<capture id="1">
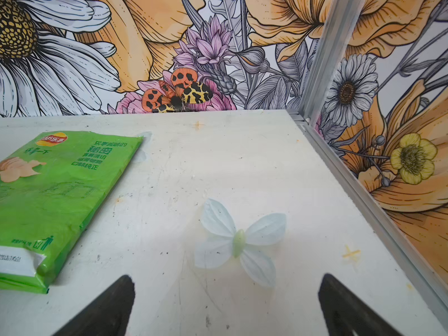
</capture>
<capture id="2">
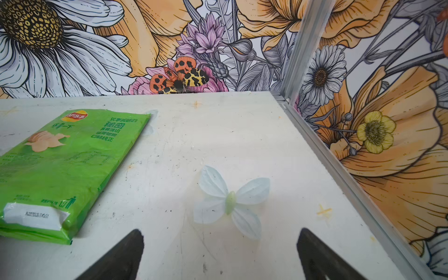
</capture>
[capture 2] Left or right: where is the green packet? left
